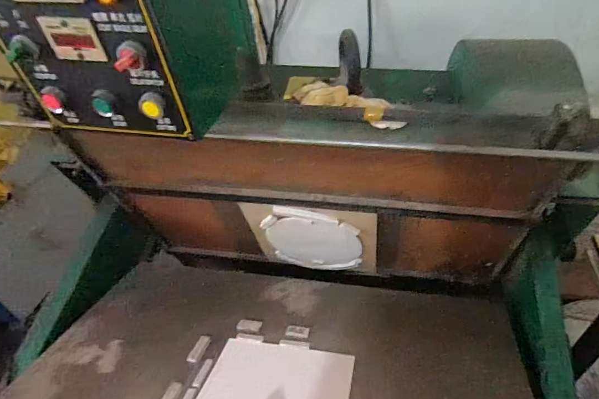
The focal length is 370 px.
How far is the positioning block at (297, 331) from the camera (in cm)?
79.1
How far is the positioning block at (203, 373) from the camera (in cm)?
70.0
